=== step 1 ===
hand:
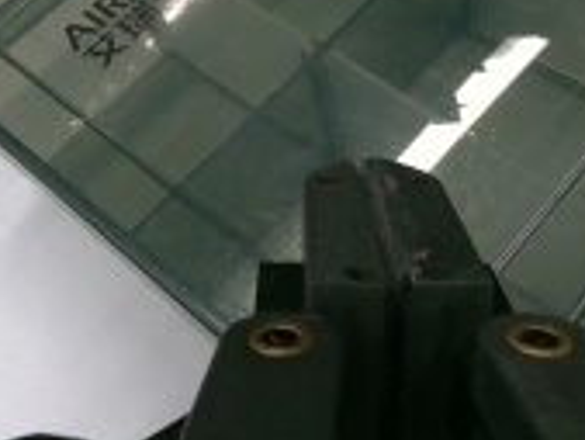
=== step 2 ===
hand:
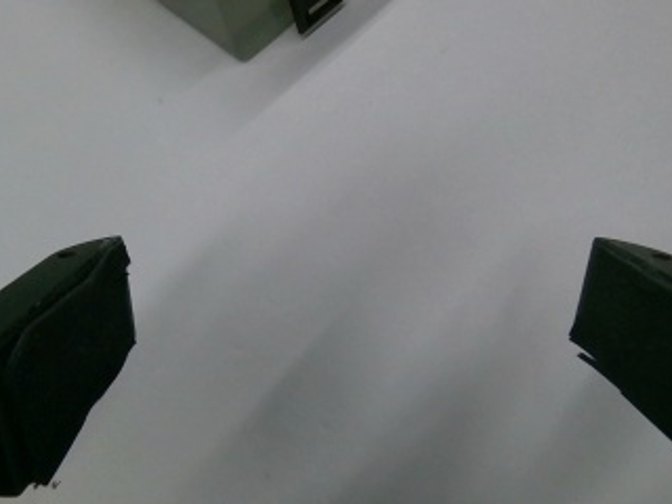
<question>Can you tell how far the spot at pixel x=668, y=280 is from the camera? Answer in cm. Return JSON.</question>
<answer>{"value_cm": 7.4}</answer>
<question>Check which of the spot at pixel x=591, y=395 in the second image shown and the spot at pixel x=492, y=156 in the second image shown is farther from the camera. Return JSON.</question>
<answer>{"value": "spot at pixel x=492, y=156 in the second image shown"}</answer>
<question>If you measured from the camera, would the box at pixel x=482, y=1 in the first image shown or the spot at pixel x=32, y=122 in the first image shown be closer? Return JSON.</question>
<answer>{"value": "spot at pixel x=32, y=122 in the first image shown"}</answer>
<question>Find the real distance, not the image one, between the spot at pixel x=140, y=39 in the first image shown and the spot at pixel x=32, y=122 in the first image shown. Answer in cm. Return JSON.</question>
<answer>{"value_cm": 2.6}</answer>
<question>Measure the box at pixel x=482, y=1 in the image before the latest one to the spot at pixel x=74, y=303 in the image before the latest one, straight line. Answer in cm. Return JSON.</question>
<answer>{"value_cm": 11.5}</answer>
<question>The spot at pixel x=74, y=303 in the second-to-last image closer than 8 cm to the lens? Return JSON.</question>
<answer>{"value": false}</answer>
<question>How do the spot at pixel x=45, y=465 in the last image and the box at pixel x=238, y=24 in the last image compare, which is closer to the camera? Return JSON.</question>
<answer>{"value": "spot at pixel x=45, y=465 in the last image"}</answer>
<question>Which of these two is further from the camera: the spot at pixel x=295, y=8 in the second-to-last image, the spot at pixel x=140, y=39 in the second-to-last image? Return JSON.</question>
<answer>{"value": "spot at pixel x=295, y=8 in the second-to-last image"}</answer>
